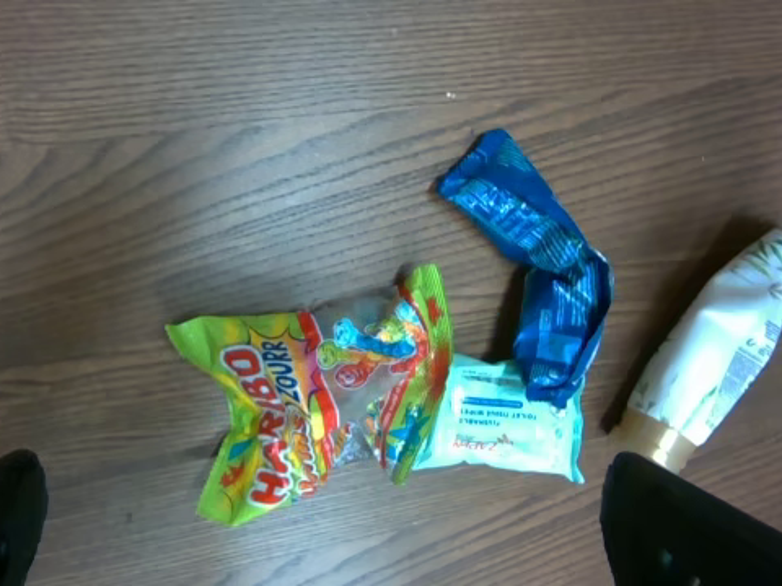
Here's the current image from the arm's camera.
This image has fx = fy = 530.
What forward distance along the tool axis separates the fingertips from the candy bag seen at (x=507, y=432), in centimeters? It's 19.6 cm.
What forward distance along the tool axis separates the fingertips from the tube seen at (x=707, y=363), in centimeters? It's 21.9 cm.
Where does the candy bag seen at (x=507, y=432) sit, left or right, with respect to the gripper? Right!
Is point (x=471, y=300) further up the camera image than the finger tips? Yes.
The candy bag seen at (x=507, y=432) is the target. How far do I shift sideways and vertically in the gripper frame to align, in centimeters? Shift 12.4 cm to the right and 15.7 cm down.
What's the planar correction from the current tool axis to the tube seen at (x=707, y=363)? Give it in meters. The alignment correction needed for the tube seen at (x=707, y=363) in gripper coordinates is 0.258 m to the right and 0.120 m down.
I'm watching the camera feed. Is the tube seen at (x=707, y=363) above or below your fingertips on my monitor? The tube seen at (x=707, y=363) appears above the fingertips in the picture.
